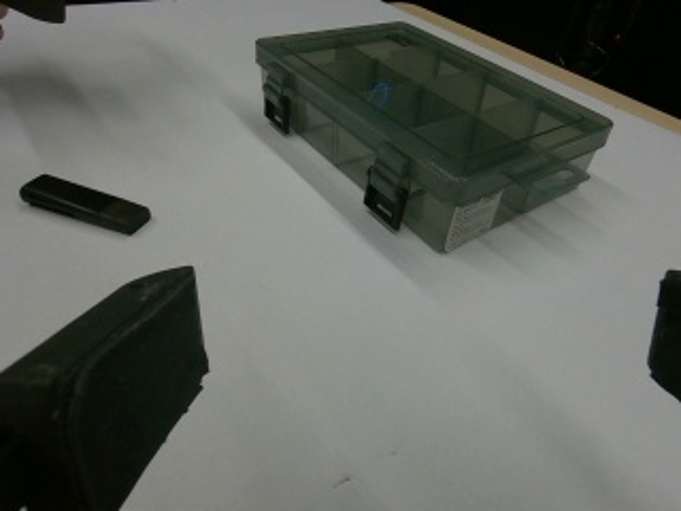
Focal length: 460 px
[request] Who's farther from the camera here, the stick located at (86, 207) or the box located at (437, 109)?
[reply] box
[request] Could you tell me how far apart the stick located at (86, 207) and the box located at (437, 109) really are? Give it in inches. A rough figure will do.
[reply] 8
